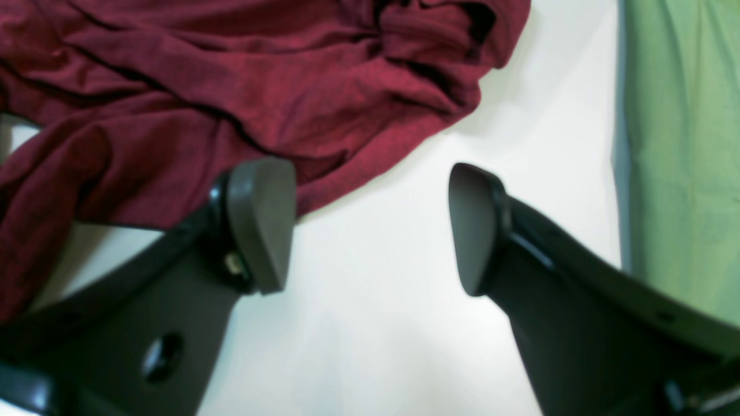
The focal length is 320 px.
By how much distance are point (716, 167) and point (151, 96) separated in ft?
1.371

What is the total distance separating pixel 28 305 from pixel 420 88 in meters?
0.258

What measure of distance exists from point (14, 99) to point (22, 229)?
0.088 meters

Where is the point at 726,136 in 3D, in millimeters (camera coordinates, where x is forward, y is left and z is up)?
(257, -294, 60)

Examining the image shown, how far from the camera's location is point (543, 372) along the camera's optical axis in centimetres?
7.1

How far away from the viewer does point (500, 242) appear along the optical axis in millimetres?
78

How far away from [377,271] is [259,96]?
0.441 feet

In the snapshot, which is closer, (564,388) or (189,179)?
(564,388)

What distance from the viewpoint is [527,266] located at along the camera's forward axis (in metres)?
0.073

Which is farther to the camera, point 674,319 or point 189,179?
point 189,179

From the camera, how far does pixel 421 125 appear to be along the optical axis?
0.219 meters

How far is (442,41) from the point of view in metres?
0.202

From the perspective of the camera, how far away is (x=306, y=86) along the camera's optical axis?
0.688ft

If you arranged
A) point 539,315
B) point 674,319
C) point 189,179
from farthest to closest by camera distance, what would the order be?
1. point 189,179
2. point 539,315
3. point 674,319

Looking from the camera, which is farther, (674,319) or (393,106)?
(393,106)

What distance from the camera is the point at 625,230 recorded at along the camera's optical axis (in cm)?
22.9

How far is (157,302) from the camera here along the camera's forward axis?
6.2 cm

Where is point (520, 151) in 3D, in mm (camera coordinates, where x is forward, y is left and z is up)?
(233, -110, 42)

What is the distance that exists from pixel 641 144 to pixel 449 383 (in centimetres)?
23.0

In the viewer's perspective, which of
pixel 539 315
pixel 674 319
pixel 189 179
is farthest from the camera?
pixel 189 179

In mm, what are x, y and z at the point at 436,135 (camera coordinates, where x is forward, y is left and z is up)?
(227, -47, 52)

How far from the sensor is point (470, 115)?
234mm

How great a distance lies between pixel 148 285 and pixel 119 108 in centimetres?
19.2
